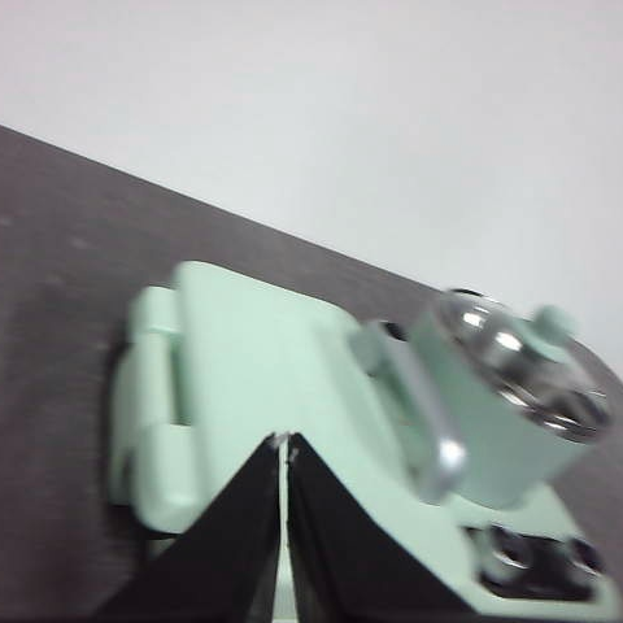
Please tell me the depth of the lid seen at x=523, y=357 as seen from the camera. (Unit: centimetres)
43.6 cm

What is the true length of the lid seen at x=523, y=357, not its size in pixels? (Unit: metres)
0.147 m

